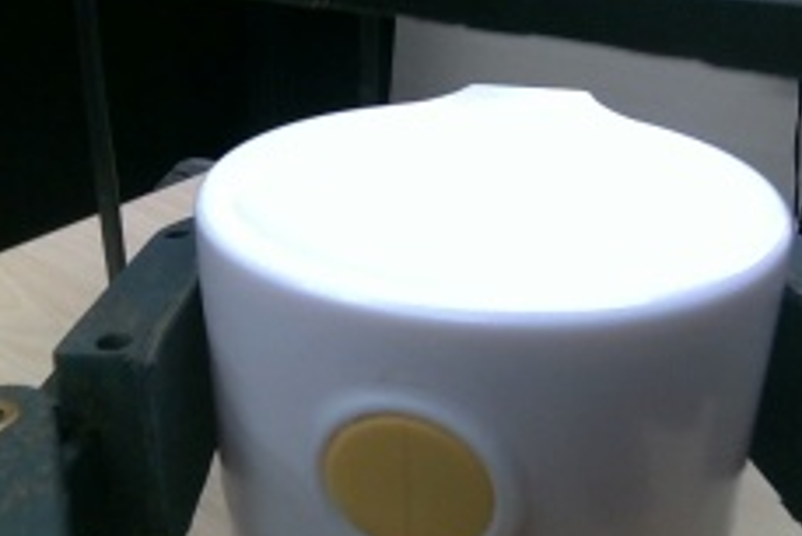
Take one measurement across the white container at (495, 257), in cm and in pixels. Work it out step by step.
Real size: about 5.2 cm
Opposite edges: (215, 360), (765, 360)
Size in the image = 765 - 215 = 550 px
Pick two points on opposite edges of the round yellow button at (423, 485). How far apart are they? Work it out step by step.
Real size: about 1.4 cm
Opposite edges: (327, 485), (492, 485)
Size in the image = 492 - 327 = 165 px
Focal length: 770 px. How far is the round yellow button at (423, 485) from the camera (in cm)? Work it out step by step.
Depth = focal length * real size / size in the image = 770 * 1.4 / 165 = 6.5 cm
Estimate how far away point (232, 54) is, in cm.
169.1
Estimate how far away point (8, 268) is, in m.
0.543
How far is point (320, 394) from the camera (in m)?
0.064
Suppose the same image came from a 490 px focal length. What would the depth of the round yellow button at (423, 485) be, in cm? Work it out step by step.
Depth = focal length * real size / size in the image = 490 * 1.4 / 165 = 4.2 cm
